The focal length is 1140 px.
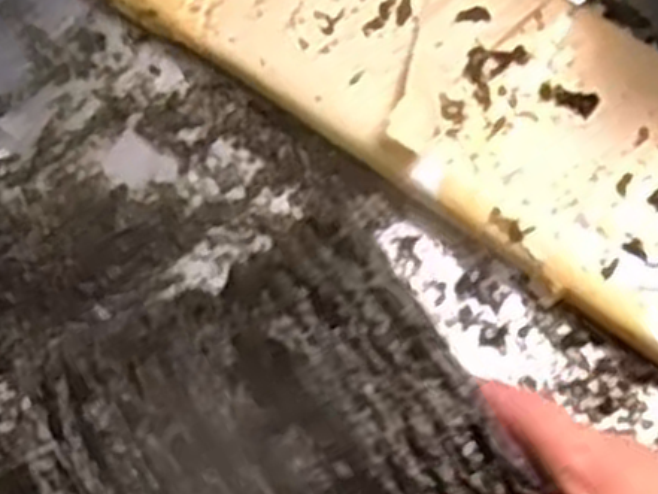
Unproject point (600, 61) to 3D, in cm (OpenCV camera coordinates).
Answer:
(15.3, -10.5, 67.9)

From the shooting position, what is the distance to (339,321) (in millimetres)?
412

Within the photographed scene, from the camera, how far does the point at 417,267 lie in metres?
0.654

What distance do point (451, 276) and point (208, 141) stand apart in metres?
0.162

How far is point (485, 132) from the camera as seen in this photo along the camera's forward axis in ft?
2.166

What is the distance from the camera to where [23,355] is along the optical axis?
24.59 inches

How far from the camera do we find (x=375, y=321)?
41.1 cm

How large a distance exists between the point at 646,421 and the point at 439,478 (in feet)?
0.914

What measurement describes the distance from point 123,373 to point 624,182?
1.139 ft

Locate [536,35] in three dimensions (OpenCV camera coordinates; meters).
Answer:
(0.117, -0.121, 0.681)

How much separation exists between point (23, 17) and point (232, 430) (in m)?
0.397

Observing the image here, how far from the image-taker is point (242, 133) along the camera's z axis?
67.5cm

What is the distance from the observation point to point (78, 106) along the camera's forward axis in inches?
26.56

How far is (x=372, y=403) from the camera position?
391 mm

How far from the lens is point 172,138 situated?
2.206ft

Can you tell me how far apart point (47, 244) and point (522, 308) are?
0.890 feet

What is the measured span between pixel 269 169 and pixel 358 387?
0.957 ft

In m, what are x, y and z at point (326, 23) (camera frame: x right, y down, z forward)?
(-0.004, -0.130, 0.677)
